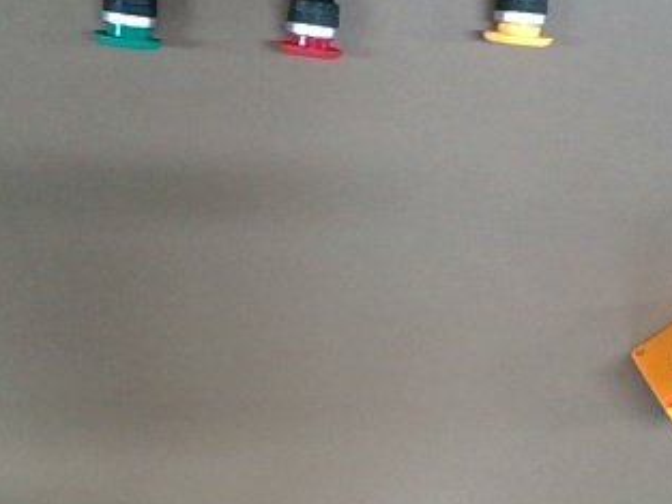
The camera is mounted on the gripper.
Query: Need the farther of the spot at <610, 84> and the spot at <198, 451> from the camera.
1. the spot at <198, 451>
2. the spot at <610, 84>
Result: 1. the spot at <198, 451>
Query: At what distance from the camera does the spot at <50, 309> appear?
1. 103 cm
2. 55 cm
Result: 2. 55 cm
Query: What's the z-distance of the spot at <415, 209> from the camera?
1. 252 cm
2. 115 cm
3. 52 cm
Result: 3. 52 cm
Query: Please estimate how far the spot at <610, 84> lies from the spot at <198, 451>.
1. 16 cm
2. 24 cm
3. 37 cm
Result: 3. 37 cm
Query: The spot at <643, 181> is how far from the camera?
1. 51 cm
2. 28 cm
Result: 1. 51 cm
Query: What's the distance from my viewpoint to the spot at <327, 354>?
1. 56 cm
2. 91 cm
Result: 1. 56 cm
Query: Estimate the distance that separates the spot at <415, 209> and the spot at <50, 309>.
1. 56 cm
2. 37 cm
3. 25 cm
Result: 3. 25 cm
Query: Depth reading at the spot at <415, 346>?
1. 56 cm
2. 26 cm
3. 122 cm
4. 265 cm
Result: 1. 56 cm
